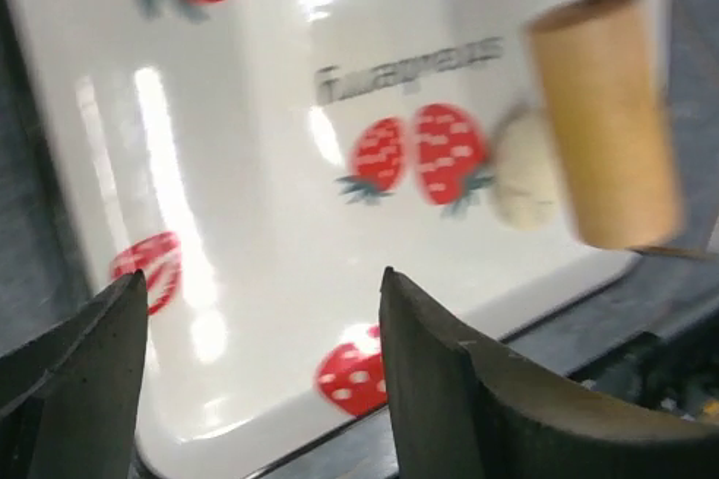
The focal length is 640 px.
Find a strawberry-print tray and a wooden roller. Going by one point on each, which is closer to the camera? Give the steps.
Strawberry-print tray: pixel (269, 3), depth ≈ 25.6 cm
Wooden roller: pixel (592, 51), depth ≈ 22.2 cm
Compare the depths: 22.2 < 25.6
Answer: wooden roller
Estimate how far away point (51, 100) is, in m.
0.224
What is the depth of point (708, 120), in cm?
43.9
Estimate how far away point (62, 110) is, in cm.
22.6
